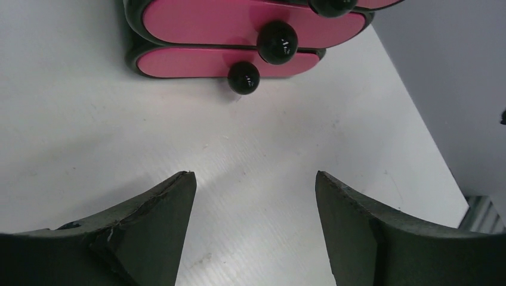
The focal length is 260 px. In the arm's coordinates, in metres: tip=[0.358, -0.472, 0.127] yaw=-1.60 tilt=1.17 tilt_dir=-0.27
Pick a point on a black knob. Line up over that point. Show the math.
Black knob: pixel (276, 41)
Where the gripper would land: (199, 187)
Gap right in the image: about 0.018 m
Gap up in the image: about 0.097 m
Image right, in the arm's axes = (cos(yaw), sin(yaw)) = (cos(-1.60), sin(-1.60)) = (-0.029, -1.000)
Image up, in the arm's axes = (-sin(yaw), cos(yaw)) = (1.000, -0.029)
Move = gap right * image right + gap up * image up = 0.018 * (-0.029, -1.000) + 0.097 * (1.000, -0.029) = (0.096, -0.021) m
Goal = tip + move = (0.358, -0.472) + (0.096, -0.021) = (0.454, -0.493) m
Distance to move = sqrt(0.096^2 + (-0.021)^2) = 0.098 m
Lined up before moving (within 0.02 m)? 0.098 >= 0.02, so no
